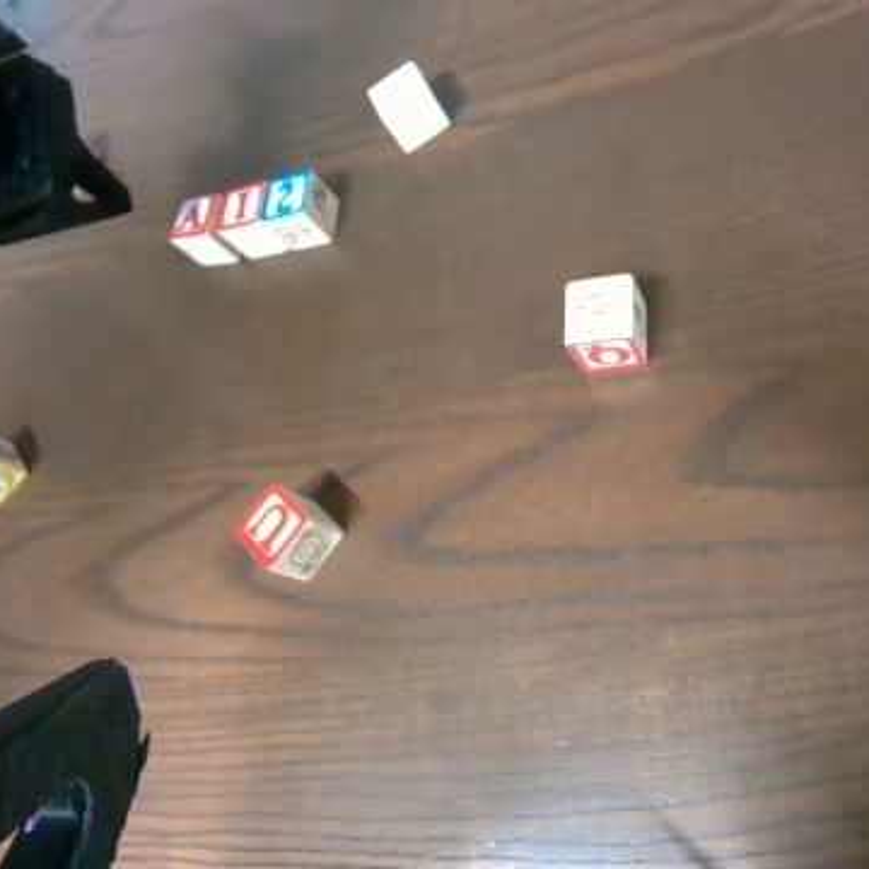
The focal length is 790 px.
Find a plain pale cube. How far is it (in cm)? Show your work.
Position in the image: (409, 109)
Edges: (390, 76), (428, 140)
Size in pixels = √((428 − 390)² + (140 − 76)²) = 74 px
Physical size ≈ 3.9 cm
Distance from the camera = focal length × physical size / size in pixels = 790 × 3.9 / 74 = 41.6 cm
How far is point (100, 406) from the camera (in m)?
0.470
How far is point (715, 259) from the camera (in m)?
0.352
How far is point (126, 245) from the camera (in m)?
0.513
